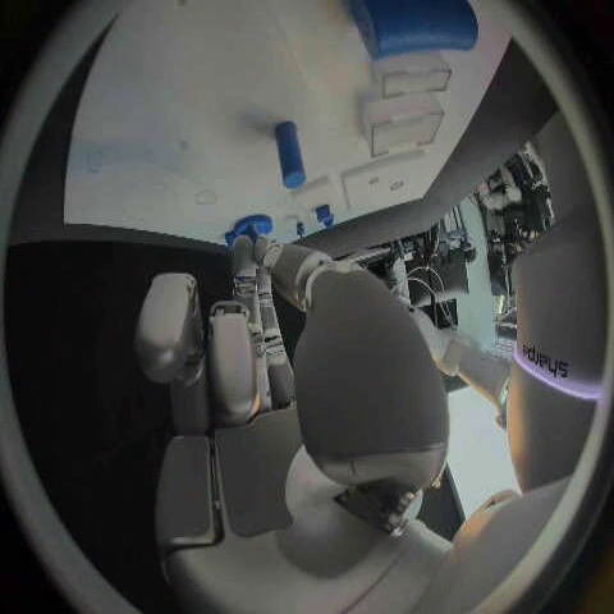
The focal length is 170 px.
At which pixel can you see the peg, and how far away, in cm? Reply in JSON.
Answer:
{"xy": [291, 154], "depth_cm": 9.7}

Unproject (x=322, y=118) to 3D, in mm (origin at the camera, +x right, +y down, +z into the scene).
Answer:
(16, -118, 103)

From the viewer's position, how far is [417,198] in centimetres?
29.0

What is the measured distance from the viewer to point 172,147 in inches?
3.20

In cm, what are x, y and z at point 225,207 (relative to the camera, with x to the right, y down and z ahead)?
(-9.5, -9.8, 18.7)

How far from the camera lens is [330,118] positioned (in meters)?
0.104

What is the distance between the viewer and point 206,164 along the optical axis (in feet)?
0.369

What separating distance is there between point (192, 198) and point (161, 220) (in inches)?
2.11

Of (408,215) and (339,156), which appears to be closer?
(339,156)

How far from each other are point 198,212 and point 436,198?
0.464 m

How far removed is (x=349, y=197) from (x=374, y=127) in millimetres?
141

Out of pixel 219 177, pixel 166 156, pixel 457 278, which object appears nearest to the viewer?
pixel 166 156

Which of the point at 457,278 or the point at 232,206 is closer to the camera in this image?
the point at 232,206

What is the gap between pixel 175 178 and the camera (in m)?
0.112

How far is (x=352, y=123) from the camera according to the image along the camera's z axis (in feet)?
0.363

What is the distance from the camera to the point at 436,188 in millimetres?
248

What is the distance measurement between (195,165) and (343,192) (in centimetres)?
19.0

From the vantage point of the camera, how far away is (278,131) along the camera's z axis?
0.328 ft
